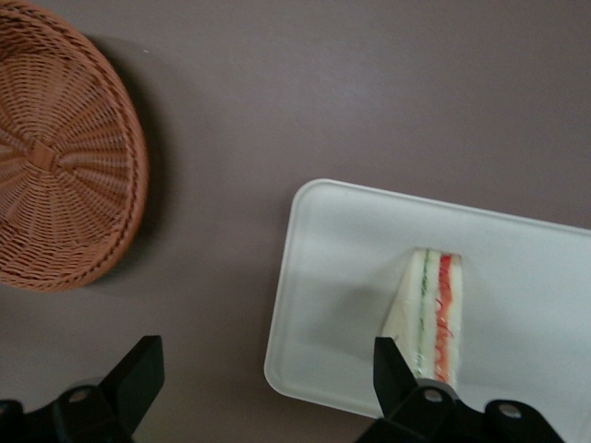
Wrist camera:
proximity winner the spot at [135, 341] vs the spot at [218, 161]: the spot at [218, 161]
far object the spot at [523, 405] vs the spot at [369, 369]: the spot at [369, 369]
the spot at [358, 149] distance to camera: 36 centimetres
the spot at [322, 152] vs the spot at [256, 349] nearer: the spot at [322, 152]
the spot at [358, 149]–the spot at [523, 405] distance: 29 centimetres
range the spot at [218, 161] to the spot at [369, 369]: 29 centimetres
